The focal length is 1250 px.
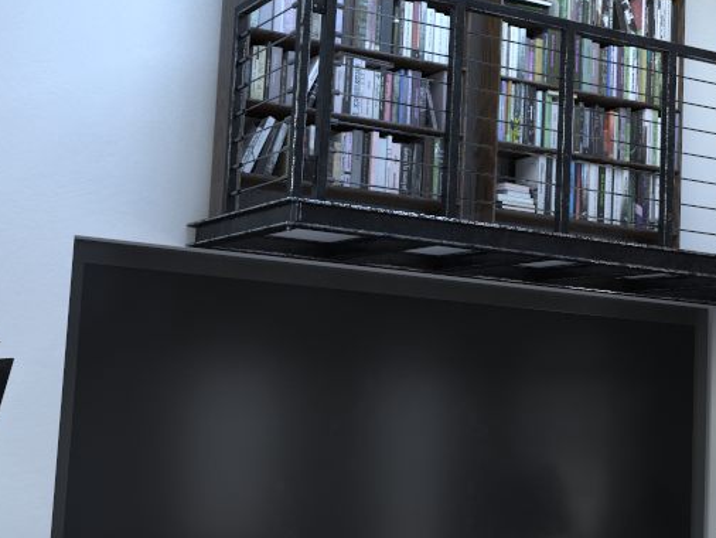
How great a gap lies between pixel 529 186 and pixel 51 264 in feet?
7.06

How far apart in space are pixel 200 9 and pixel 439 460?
2252 mm

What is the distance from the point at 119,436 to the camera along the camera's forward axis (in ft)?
16.3

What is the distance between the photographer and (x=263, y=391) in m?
5.29

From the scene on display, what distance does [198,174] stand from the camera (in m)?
5.08

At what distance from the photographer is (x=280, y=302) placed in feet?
17.6

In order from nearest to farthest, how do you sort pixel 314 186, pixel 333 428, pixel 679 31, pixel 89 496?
pixel 314 186
pixel 89 496
pixel 333 428
pixel 679 31

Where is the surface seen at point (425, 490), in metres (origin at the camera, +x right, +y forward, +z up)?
(0.30, 5.64, -0.99)

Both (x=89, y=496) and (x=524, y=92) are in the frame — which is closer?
(x=89, y=496)

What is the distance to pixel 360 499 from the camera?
18.0ft

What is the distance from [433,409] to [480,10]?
189 centimetres

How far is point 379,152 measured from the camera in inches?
205

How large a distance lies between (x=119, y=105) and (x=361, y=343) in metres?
1.50

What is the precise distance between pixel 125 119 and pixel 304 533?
190 cm

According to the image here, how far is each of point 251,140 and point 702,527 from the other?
314 centimetres

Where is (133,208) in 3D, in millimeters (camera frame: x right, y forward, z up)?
(-893, 4937, 239)

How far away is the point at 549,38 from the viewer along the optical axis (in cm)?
564

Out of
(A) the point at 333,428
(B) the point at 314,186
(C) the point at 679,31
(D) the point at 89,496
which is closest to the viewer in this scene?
(B) the point at 314,186

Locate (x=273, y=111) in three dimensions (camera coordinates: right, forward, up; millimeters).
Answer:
(-342, 5053, 639)

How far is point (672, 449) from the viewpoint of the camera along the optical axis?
634 centimetres

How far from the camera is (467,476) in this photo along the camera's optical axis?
226 inches

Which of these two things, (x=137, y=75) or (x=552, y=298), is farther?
(x=552, y=298)

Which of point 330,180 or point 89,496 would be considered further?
point 89,496
